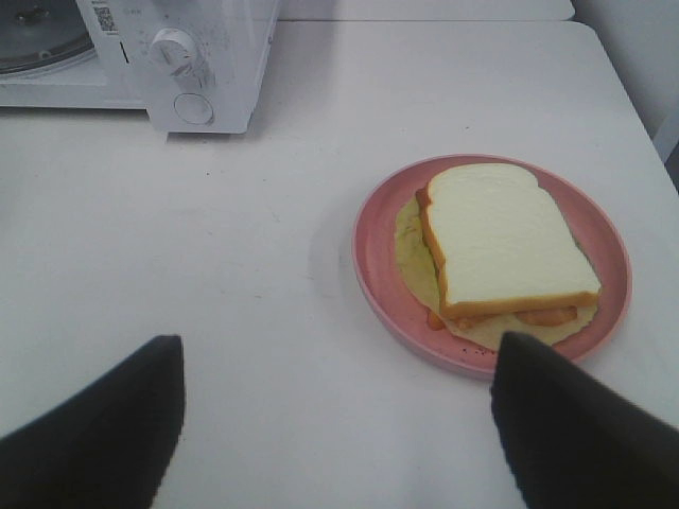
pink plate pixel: (377, 259)
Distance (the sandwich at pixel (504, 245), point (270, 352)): 18.8 centimetres
